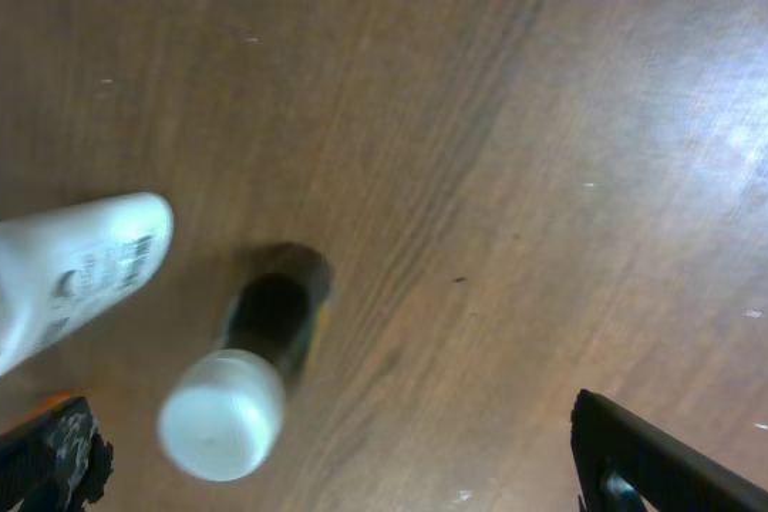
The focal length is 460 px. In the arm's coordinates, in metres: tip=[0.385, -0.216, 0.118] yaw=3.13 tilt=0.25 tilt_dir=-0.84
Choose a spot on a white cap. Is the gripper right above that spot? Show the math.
White cap: pixel (224, 410)
Where the gripper would land: (363, 266)
Offset right in the picture ~ -0.026 m
Offset up in the picture ~ -0.008 m
Picture right, in the arm's axes = (cos(yaw), sin(yaw)) = (cos(3.13), sin(3.13)) = (-1.000, 0.012)
Picture up, in the arm's axes = (-sin(yaw), cos(yaw)) = (-0.012, -1.000)
Move = offset right * picture right + offset up * picture up = -0.026 * (-1.000, 0.012) + (-0.008) * (-0.012, -1.000) = (0.026, 0.008) m
New position = tip + move = (0.385, -0.216) + (0.026, 0.008) = (0.411, -0.208) m
Distance to move = sqrt(0.026**2 + 0.008**2) = 0.027 m
Lined up (within 0.02 m)? 0.027 >= 0.02, so no
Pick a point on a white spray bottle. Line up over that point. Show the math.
White spray bottle: pixel (43, 269)
Where the gripper would land: (363, 266)
Offset right in the picture ~ -0.092 m
Offset up in the picture ~ 0.018 m
Picture right, in the arm's axes = (cos(yaw), sin(yaw)) = (cos(3.13), sin(3.13)) = (-1.000, 0.012)
Picture up, in the arm's axes = (-sin(yaw), cos(yaw)) = (-0.012, -1.000)
Move = offset right * picture right + offset up * picture up = -0.092 * (-1.000, 0.012) + 0.018 * (-0.012, -1.000) = (0.092, -0.019) m
New position = tip + move = (0.385, -0.216) + (0.092, -0.019) = (0.477, -0.235) m
Distance to move = sqrt(0.092**2 + (-0.019)**2) = 0.094 m
Lined up to begin with (within 0.02 m)? 0.094 >= 0.02, so no
